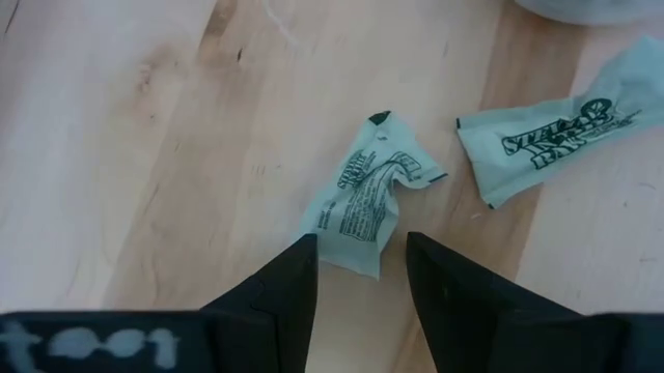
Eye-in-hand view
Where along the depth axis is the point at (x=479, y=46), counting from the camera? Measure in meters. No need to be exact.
The range from the camera to the point at (x=479, y=46) is 0.11 m.
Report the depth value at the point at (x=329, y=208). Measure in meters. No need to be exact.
The camera sees the point at (x=329, y=208) at a depth of 0.11 m.
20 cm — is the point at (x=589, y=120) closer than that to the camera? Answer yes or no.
yes
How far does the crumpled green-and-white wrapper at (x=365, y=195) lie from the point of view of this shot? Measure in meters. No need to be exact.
The depth of the crumpled green-and-white wrapper at (x=365, y=195) is 0.10 m.
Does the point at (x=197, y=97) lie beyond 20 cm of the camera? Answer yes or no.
no
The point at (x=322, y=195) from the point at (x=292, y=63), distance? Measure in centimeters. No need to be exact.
The distance separating the point at (x=322, y=195) and the point at (x=292, y=63) is roughly 5 cm.
